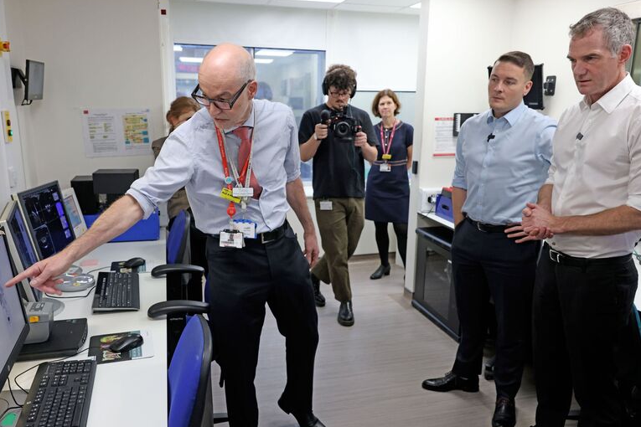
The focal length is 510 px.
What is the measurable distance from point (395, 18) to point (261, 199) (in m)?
4.09

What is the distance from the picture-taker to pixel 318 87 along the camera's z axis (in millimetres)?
5433

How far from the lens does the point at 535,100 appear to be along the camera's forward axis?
3.58 m

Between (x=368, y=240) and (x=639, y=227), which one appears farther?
(x=368, y=240)

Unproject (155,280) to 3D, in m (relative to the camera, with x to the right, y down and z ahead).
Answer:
(-0.81, 0.33, 2.48)

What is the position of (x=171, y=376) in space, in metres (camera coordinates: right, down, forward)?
(-0.44, 0.48, 1.49)

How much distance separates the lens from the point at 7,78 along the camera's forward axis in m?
2.80

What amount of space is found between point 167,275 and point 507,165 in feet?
5.69

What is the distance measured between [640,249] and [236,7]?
395cm

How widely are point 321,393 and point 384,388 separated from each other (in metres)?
0.36

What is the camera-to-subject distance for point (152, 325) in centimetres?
195

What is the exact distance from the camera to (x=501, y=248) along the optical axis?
95.5 inches

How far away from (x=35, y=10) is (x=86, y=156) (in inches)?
37.2

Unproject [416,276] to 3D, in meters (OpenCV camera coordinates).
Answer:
(0.75, 0.50, 4.01)

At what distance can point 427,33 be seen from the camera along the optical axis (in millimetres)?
3761

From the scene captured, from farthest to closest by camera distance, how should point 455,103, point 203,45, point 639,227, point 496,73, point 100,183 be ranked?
point 203,45 → point 455,103 → point 100,183 → point 496,73 → point 639,227

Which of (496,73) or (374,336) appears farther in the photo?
(374,336)

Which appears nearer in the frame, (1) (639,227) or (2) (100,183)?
(1) (639,227)

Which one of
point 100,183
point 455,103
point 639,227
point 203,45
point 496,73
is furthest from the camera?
point 203,45

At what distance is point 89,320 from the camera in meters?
1.98

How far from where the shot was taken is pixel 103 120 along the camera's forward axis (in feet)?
11.4

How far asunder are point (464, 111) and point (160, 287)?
105 inches

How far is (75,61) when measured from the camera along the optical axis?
3375mm
